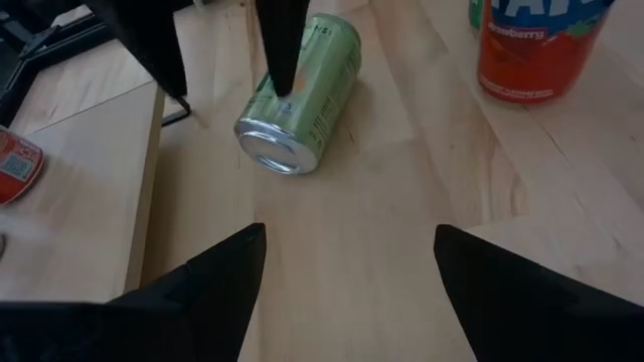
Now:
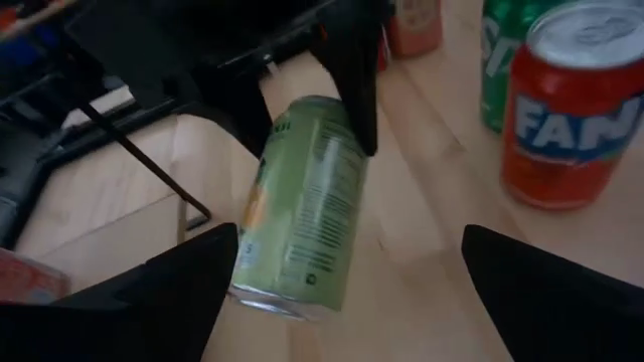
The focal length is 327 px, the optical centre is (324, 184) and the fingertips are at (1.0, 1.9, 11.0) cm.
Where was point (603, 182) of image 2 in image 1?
[575, 70]
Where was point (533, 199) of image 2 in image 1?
[502, 89]
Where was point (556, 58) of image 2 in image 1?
out of view
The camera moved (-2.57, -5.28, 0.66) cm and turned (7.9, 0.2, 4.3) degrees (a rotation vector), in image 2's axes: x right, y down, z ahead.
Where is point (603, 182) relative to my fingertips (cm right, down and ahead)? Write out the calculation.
Match in image 1: (575, 70)
Lens distortion: small
Corrected for the turn = (575, 70) rotated by (-7.9, -0.2, -4.3) degrees = (556, 101)
Shift in y = 101 - 182 = -81 px
Pixels from centre = 101 - 184 = -83 px
Depth = (focal length * move down - pixels from centre * move ahead) / shift = (327 * (-5.28) - (-83) * 0.66) / (-81) = (-1726.56 - (-54.78)) / (-81) = -1671.78 / (-81) = 20.6 cm
Right of the camera ~ 17.8 cm
Down from the camera ~ -0.1 cm
Offset = (right, down, depth) - fingertips = (17.8, -0.1, 20.6) - (1.0, 1.9, 11.0) = (16.8, -2.0, 9.6) cm
Between the fingers? no
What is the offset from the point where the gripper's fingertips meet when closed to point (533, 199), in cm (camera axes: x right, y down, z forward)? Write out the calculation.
Match in image 1: (502, 89)
Lens distortion: small
Corrected for the turn = (502, 89) rotated by (-7.9, -0.2, -4.3) degrees = (489, 124)
Shift in y = 124 - 199 = -75 px
Pixels from centre = 124 - 184 = -60 px
Depth = (focal length * move down - pixels from centre * move ahead) / shift = (327 * (-5.28) - (-60) * 0.66) / (-75) = (-1726.56 - (-39.6)) / (-75) = -1686.96 / (-75) = 22.5 cm
Right of the camera ~ 14.6 cm
Down from the camera ~ 1.1 cm
Offset = (right, down, depth) - fingertips = (14.6, 1.1, 22.5) - (1.0, 1.9, 11.0) = (13.6, -0.8, 11.5) cm
Between the fingers? no
